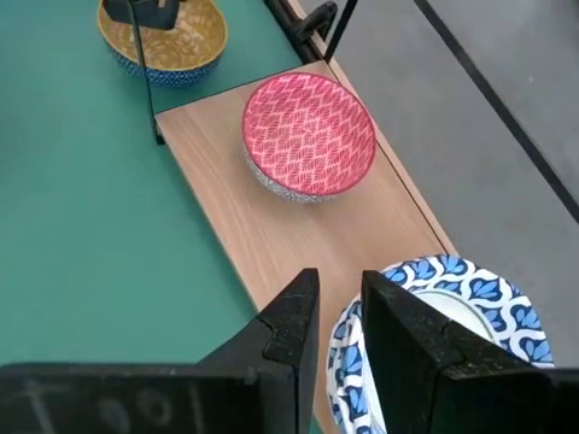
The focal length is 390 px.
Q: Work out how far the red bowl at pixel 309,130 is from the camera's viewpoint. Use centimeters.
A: 37.9
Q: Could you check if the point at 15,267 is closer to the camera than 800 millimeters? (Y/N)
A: Y.
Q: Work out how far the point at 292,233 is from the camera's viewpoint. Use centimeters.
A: 37.5
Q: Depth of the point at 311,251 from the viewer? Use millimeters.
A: 374
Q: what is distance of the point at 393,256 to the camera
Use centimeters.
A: 39.3
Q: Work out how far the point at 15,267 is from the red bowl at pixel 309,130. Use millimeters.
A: 285
